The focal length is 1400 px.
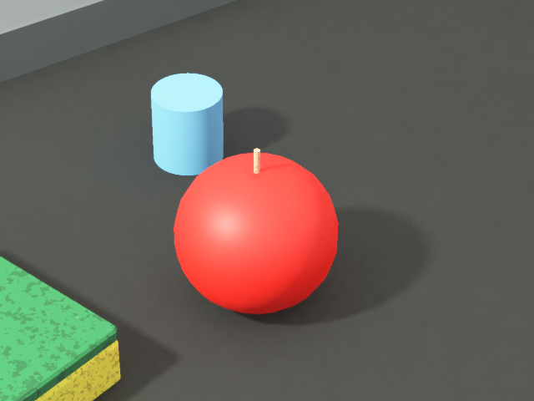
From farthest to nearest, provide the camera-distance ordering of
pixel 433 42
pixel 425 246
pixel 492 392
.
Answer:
pixel 433 42, pixel 425 246, pixel 492 392

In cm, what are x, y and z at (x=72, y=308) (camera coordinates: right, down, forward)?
(-7.4, 4.1, 53.0)

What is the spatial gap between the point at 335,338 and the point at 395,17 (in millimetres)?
263

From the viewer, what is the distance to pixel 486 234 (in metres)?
0.613

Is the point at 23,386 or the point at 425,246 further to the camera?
the point at 425,246

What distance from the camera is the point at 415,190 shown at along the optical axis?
2.096 ft

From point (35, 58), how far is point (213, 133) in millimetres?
128

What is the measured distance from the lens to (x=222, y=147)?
653 mm

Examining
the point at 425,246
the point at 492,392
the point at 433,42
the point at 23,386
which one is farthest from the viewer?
the point at 433,42

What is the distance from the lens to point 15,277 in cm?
54.4

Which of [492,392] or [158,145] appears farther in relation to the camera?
[158,145]

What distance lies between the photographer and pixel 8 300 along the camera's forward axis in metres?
0.533

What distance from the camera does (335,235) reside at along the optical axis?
21.80 inches

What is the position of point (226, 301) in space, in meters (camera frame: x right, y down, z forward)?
(-0.016, 0.039, 0.547)

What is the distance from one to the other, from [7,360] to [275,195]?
11.8 centimetres

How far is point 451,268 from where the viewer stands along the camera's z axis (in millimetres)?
594

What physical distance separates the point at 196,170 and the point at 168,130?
24 mm

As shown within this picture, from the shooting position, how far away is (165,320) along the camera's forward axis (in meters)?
0.566

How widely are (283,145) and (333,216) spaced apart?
4.72 inches

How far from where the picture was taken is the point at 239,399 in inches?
20.88

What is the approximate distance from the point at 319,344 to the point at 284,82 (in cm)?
19.6

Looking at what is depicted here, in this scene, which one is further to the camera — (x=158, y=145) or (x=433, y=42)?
(x=433, y=42)

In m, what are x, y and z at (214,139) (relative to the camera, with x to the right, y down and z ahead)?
(-0.024, -0.028, 0.642)
